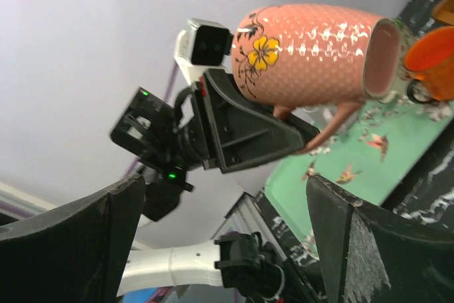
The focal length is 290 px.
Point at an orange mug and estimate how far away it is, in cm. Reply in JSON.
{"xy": [441, 62], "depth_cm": 42.1}
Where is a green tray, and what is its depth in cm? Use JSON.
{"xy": [411, 123], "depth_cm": 50.7}
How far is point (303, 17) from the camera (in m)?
0.188
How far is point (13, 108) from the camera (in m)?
0.610
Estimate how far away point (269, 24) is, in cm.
20.1
